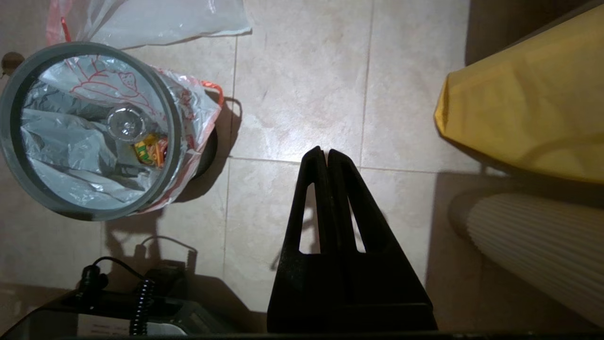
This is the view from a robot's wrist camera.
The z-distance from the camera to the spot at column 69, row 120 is 0.492 m.
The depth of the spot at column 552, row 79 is 0.398 m.
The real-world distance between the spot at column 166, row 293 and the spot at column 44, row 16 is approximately 0.700 m.
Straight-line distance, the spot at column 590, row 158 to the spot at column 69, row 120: 0.784 m.
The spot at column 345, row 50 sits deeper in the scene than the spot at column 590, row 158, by 0.281 m.
